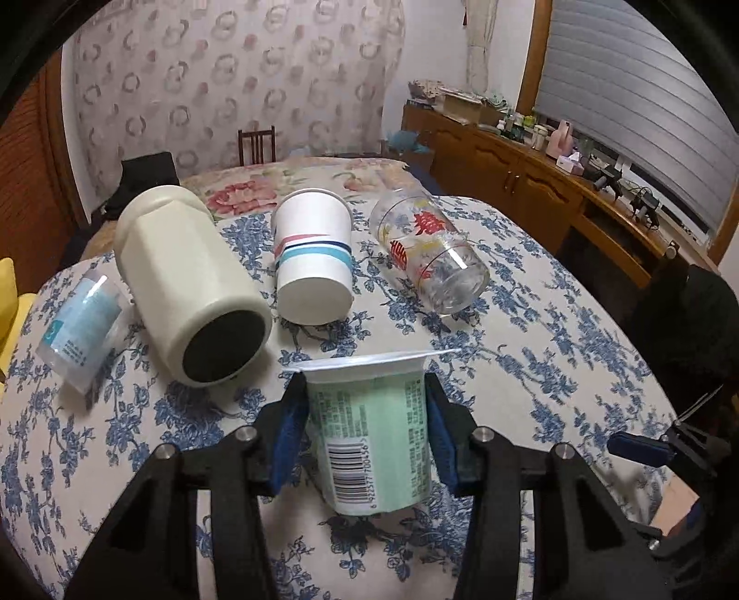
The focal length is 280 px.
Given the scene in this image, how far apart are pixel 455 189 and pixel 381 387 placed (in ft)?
5.65

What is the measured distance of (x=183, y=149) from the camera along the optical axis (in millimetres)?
1328

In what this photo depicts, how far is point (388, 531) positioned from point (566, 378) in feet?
0.58

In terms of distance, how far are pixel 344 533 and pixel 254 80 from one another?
6.582 ft

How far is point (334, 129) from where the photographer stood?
1.68 m

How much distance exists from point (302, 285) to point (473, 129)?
159.7 cm

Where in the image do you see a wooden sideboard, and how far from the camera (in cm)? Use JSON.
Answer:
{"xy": [530, 180], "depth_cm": 107.4}

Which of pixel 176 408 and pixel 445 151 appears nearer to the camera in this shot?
pixel 176 408

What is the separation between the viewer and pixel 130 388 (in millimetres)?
137

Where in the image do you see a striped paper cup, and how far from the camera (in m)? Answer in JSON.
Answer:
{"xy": [314, 263], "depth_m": 0.165}

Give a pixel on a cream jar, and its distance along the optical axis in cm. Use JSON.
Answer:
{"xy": [184, 282], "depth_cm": 11.7}

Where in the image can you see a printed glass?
(428, 254)

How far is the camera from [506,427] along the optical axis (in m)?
0.15

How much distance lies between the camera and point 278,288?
164 millimetres

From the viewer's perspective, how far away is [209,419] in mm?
138

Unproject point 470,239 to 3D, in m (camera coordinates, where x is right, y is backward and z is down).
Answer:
(0.119, -0.309, -0.079)

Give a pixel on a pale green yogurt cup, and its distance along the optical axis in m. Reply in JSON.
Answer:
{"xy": [374, 435], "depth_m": 0.087}

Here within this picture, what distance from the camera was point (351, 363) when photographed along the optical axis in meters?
0.09

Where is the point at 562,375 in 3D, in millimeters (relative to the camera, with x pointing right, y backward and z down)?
(160, -187, 56)

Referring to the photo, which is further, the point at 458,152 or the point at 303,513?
the point at 458,152

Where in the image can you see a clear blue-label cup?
[81, 327]

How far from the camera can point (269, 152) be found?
1.62m

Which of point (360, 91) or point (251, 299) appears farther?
point (360, 91)
